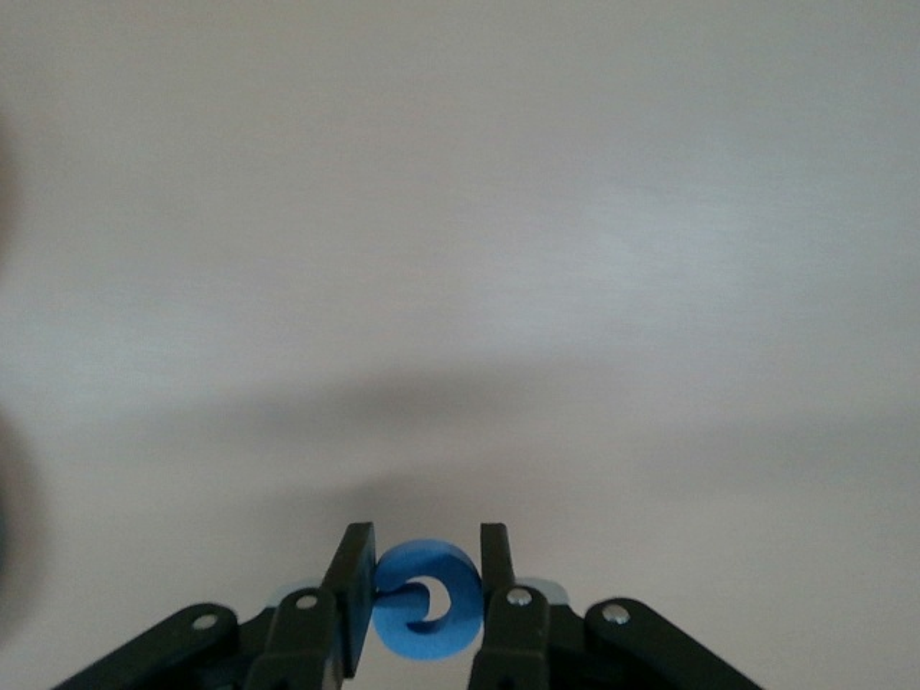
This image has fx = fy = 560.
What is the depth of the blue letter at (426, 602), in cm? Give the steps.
True size ~ 3.3 cm
Endpoints: (426, 539), (426, 660)
Apparent size = 660 - 539 = 121 px
Distance from the camera = focal length * true size / apparent size = 560 * 3.3 / 121 = 15.3 cm
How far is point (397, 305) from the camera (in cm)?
29.7
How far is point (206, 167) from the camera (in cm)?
30.5
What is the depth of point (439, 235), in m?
0.293
